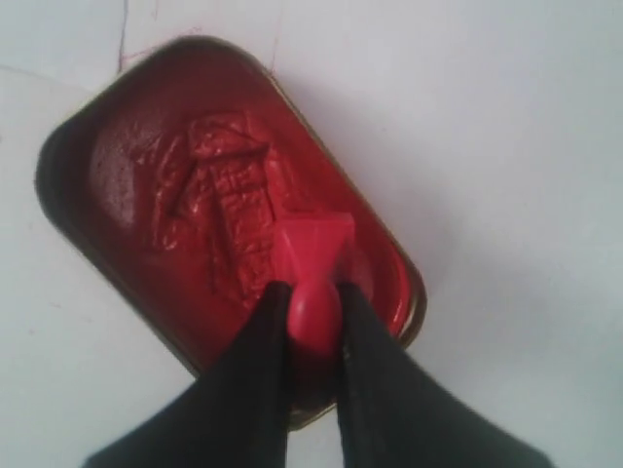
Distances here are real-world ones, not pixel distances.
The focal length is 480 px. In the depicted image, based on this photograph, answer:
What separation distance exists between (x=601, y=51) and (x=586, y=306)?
10.4 cm

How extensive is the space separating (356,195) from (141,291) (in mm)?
80

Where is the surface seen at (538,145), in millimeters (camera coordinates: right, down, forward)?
(91, -26, 193)

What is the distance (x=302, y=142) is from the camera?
0.545 feet

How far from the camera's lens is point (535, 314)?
20.1 centimetres

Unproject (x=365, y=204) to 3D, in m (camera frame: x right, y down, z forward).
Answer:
(0.020, -0.003, 0.172)

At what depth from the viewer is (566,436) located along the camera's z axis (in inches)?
8.26

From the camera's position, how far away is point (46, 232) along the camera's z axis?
16.8 centimetres

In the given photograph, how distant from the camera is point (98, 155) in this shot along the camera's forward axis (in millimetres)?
155

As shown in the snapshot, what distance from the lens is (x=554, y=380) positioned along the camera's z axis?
8.09 inches

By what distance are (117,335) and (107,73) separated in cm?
9.3

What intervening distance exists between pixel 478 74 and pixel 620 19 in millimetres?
64

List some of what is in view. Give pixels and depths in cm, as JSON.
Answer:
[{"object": "open red tin", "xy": [194, 194], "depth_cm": 16.1}, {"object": "red stamp", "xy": [316, 260], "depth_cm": 11.0}]

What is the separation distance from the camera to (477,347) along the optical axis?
0.198 meters

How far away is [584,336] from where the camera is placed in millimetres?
206

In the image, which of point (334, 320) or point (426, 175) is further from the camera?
point (426, 175)

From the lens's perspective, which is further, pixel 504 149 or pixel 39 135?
pixel 504 149
